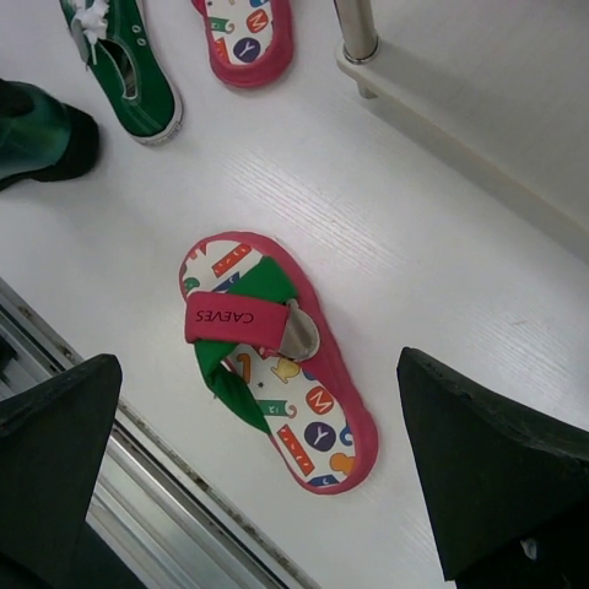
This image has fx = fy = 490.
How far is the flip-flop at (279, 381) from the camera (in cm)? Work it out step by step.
Physical size ~ 24.6 cm
Endpoints: (213, 236), (331, 494)
Size in pixels = sqrt((331 - 213)**2 + (494 - 236)**2) = 284 px
Depth = focal length * physical size / size in pixels = 490 * 24.6 / 284 = 42.4 cm
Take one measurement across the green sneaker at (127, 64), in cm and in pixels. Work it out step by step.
Physical size ~ 6.5 cm
Endpoints: (96, 77), (153, 55)
Size in pixels = sqrt((153 - 96)**2 + (77 - 55)**2) = 61 px
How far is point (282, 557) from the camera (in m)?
0.44
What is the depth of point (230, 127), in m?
0.49
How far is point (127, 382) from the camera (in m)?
0.50
